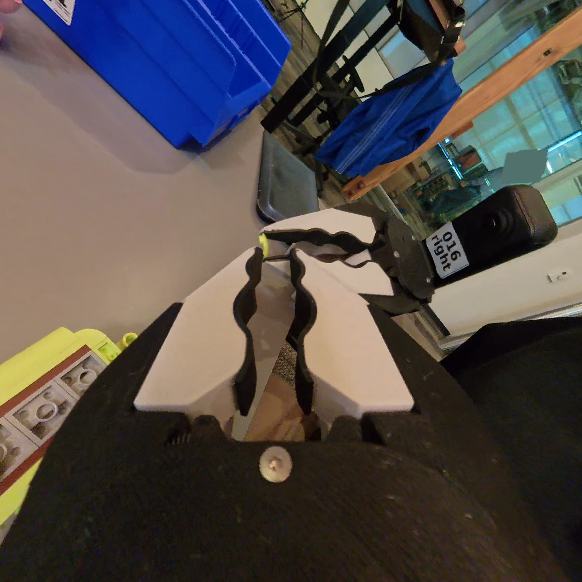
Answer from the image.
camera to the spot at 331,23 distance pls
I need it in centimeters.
Roughly 109 centimeters.
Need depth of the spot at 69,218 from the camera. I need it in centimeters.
Roughly 17 centimeters from the viewpoint.
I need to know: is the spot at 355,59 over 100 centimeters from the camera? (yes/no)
Yes.
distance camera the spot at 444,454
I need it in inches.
That's 2 inches.
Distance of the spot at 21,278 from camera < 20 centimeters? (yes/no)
Yes.
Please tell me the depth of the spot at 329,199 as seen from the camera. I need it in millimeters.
Roughly 2285 millimeters from the viewpoint.
